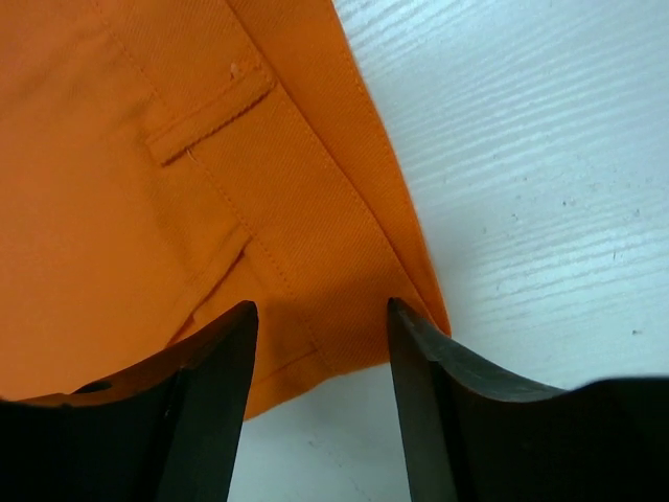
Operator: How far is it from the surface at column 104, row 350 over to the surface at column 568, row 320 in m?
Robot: 0.209 metres
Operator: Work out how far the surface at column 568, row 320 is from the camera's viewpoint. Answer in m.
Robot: 0.152 metres
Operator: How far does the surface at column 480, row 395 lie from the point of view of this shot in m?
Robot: 0.061 metres
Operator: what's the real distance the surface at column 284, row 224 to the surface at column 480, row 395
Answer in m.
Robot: 0.113 metres
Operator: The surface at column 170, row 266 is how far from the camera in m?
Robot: 0.176 metres
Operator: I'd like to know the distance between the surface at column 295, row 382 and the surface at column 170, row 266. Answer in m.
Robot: 0.074 metres
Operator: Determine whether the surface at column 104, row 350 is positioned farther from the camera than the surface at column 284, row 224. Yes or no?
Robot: Yes
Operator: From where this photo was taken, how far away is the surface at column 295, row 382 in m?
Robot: 0.181 metres
